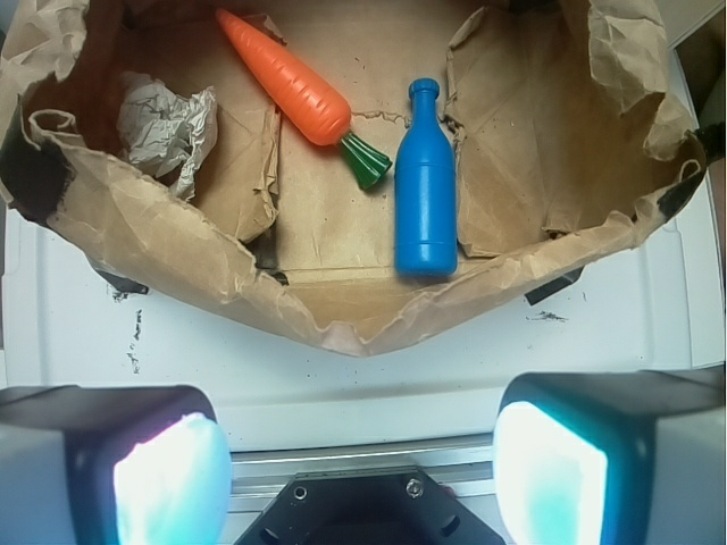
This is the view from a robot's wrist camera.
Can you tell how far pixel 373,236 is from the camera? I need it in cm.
21.2

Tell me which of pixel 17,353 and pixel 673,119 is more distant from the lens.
pixel 17,353

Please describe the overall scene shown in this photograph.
The photograph looks down into an open, worn brown container with torn edges, which holds a toy carrot, a bottle and a crumpled piece of paper. The container rests on a white surface. Two dark gripper parts with brightly lit inner faces appear at the bottom of the view.

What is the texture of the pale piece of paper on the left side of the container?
Crumpled and wrinkled.

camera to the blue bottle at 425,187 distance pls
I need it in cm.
19.1

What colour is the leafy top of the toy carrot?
The leafy top of the toy carrot is green.

